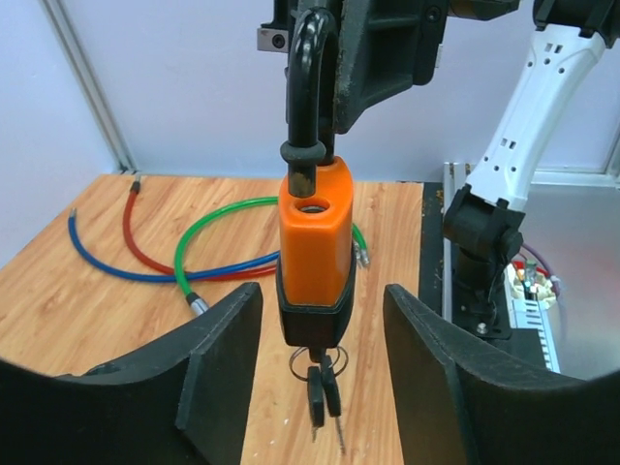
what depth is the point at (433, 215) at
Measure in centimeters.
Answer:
71.3 centimeters
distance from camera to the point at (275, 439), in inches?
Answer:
17.8 inches
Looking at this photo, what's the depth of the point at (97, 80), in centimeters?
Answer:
88.3 centimeters
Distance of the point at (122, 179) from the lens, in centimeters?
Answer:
91.8 centimeters
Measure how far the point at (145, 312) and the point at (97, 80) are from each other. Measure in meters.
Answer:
0.551 meters
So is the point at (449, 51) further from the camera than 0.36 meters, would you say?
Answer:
yep
